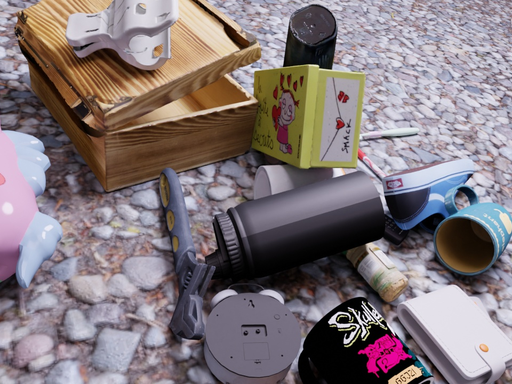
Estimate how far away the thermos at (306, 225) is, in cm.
55.6
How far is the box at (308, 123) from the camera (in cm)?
65.6
